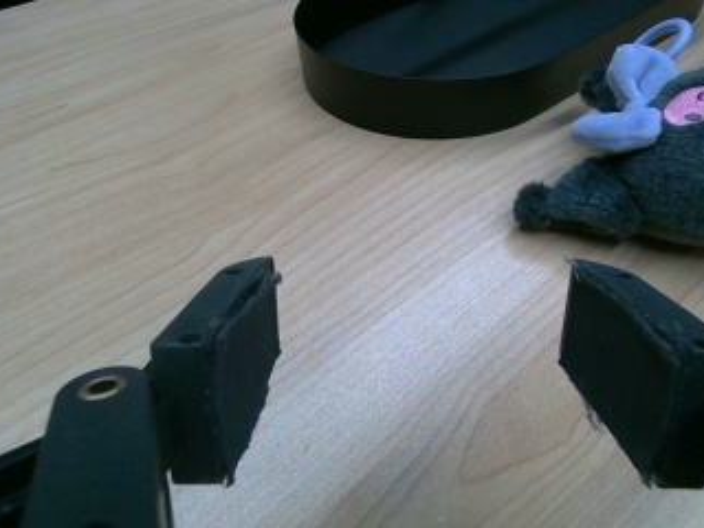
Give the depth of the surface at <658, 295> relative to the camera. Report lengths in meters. The range from the camera to the surface at <658, 295> is 0.078 m.
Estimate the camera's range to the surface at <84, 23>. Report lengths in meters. The depth of the surface at <84, 23> is 0.343 m.
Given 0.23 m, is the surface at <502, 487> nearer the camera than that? Yep
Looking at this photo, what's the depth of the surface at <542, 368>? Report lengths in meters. Seen from the camera, the surface at <542, 368> lies at a depth of 0.145 m.
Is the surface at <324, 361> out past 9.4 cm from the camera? Yep
